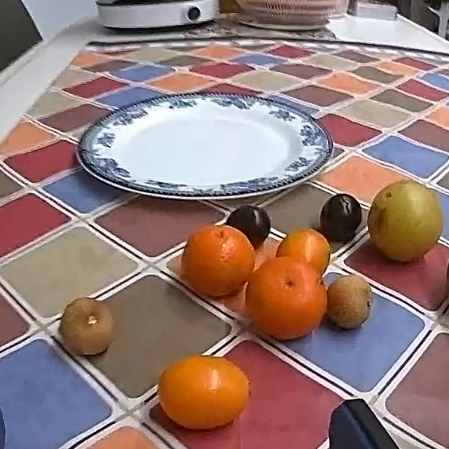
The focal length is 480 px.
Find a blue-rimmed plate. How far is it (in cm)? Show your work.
Location: (178, 144)
Edge pixels: (78, 146), (332, 146)
Span in the image = 332 - 78 = 254 px
Real span ≈ 21.5 cm
Distance = focal length · real span / span in the image = 480 · 21.5 / 254 = 40.6 cm
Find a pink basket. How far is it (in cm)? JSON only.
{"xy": [282, 2], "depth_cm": 75.5}
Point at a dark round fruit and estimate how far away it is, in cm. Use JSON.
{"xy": [339, 215], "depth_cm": 28.8}
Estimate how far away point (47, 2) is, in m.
1.82
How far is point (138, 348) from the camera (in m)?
0.24
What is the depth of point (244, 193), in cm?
32.2
